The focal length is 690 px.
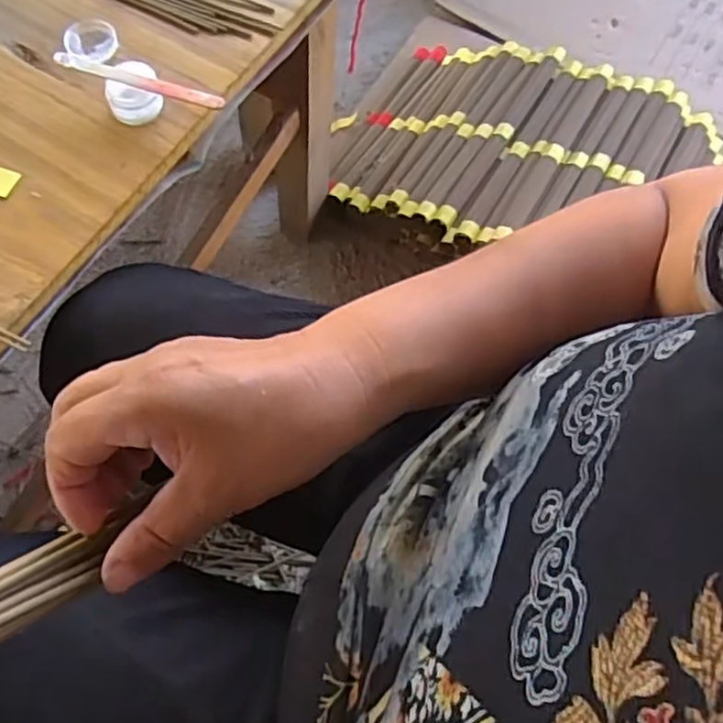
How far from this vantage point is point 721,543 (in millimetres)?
173

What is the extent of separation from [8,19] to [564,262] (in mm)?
453

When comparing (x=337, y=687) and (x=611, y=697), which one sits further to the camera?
(x=337, y=687)

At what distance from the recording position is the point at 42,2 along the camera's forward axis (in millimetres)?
496

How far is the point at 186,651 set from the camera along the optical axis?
1.254ft

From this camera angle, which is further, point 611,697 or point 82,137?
point 82,137

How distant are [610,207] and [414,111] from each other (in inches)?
26.33

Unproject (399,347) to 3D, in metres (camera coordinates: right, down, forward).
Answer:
(0.012, -0.006, 0.257)

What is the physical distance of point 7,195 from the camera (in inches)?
16.96

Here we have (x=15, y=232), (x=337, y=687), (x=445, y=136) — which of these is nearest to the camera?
(x=337, y=687)

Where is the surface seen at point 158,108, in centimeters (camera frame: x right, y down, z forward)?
(-14.0, -17.4, 45.3)

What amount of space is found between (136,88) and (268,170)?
0.849 ft

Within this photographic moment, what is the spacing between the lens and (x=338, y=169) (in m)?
0.90

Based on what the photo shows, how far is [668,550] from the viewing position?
182 millimetres

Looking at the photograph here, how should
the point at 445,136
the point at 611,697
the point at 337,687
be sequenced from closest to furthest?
the point at 611,697
the point at 337,687
the point at 445,136

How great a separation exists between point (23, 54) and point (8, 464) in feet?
1.62

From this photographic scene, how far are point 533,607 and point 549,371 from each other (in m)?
0.09

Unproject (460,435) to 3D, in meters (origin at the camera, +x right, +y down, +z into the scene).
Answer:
(0.048, 0.037, 0.366)

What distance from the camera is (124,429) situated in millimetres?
225

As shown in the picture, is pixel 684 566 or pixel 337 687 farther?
pixel 337 687

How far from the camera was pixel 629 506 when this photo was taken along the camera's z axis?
0.644 ft

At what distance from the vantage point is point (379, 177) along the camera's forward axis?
88.9 centimetres

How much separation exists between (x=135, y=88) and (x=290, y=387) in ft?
1.01
